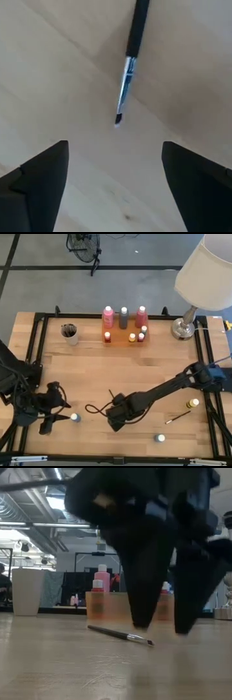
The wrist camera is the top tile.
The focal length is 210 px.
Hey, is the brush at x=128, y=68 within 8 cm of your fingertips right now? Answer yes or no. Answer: Yes.
